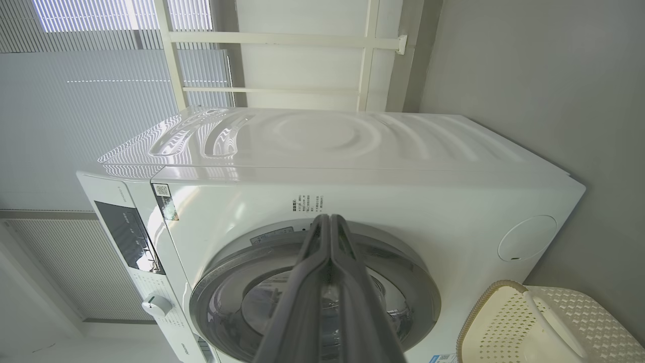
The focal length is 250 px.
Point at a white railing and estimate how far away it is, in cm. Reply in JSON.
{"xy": [368, 42], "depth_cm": 98.9}
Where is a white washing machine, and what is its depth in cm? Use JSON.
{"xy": [209, 192], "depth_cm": 35.0}
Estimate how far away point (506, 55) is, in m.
0.575
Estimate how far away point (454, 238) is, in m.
0.412
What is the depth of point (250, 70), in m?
1.088
